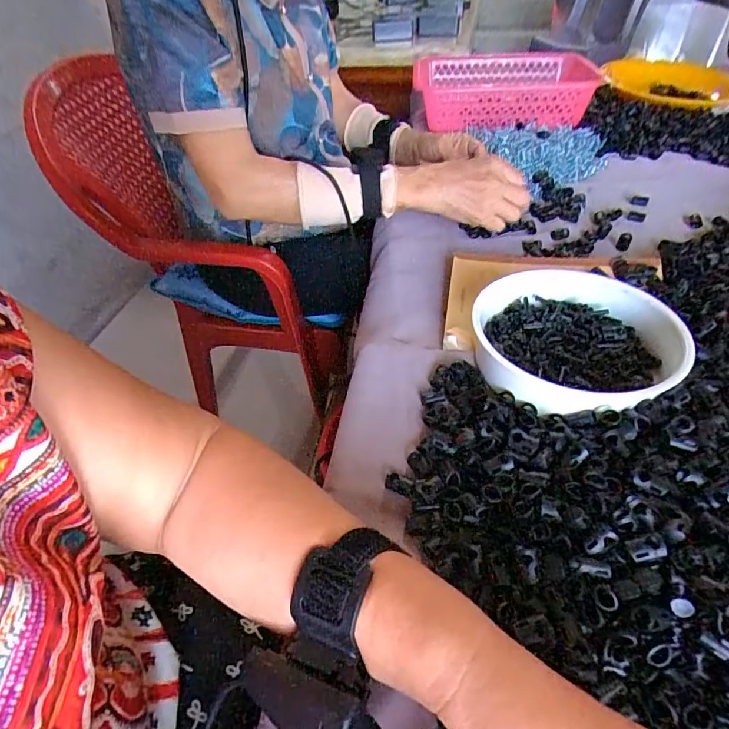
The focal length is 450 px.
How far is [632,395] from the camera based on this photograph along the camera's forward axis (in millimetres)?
317

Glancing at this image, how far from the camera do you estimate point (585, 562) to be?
253 mm

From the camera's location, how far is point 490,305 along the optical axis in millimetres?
419

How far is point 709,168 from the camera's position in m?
0.636

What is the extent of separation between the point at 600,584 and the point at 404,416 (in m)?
0.169

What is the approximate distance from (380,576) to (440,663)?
44mm

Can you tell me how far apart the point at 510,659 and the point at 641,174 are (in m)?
0.696

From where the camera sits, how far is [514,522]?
0.900 ft

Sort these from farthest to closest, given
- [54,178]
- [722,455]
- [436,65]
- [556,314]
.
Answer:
[436,65]
[54,178]
[556,314]
[722,455]

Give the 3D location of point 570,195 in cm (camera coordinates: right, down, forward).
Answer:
(27.4, -22.4, 60.0)

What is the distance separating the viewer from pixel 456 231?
575 millimetres

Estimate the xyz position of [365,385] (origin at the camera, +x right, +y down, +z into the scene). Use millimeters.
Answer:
(1, 18, 381)

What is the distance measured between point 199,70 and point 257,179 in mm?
112

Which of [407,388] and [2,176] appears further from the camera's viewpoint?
[2,176]

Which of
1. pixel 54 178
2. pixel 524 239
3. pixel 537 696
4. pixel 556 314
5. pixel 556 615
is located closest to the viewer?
pixel 537 696

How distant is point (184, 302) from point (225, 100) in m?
0.391

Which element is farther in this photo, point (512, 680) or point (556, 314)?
point (556, 314)

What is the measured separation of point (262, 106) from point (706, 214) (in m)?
0.568

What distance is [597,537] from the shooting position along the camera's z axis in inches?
10.18

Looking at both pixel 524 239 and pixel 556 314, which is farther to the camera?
pixel 524 239

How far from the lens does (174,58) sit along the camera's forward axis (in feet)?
1.537

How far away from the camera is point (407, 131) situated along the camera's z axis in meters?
0.677

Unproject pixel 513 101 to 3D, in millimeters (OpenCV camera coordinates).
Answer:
(239, -421, 723)
